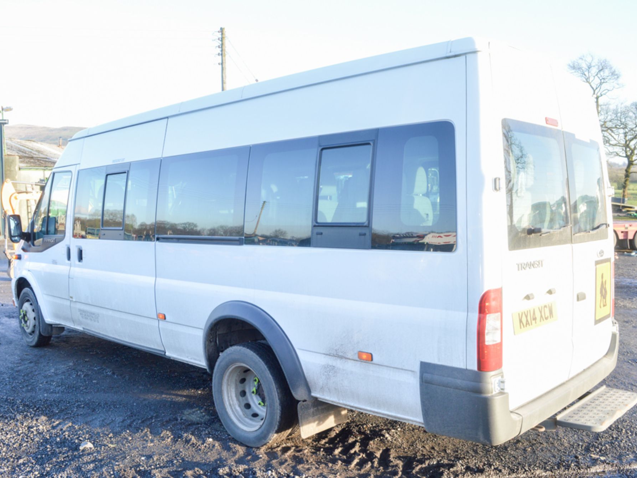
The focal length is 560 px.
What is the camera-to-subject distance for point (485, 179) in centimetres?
308

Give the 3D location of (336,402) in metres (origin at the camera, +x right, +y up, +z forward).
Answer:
(0.12, -1.09, 3.77)

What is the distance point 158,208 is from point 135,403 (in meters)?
1.85

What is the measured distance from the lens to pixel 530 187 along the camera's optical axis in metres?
3.43

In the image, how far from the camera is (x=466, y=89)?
317 cm

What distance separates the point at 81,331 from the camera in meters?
6.45

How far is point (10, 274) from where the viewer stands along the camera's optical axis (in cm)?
1097

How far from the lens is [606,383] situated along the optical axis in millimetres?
5587

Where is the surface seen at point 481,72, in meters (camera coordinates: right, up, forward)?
(0.92, 0.94, 3.15)

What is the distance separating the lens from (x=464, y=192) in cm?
312

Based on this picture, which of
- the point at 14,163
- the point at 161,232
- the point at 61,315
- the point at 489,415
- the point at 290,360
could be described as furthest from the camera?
the point at 14,163

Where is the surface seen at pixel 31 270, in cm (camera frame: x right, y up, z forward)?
(-365, -41, 720)

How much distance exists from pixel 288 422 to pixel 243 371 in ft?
2.03

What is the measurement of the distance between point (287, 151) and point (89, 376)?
3715 mm

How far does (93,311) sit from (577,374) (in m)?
4.78

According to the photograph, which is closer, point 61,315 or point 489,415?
point 489,415

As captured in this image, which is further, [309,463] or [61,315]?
[61,315]

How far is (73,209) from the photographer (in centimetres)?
652

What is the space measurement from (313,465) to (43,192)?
510 centimetres

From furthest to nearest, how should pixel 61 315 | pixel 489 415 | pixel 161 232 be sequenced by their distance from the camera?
pixel 61 315
pixel 161 232
pixel 489 415

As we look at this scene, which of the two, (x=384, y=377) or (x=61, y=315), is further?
(x=61, y=315)

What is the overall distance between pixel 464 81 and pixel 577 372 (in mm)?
2177

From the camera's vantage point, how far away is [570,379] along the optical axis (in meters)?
3.82
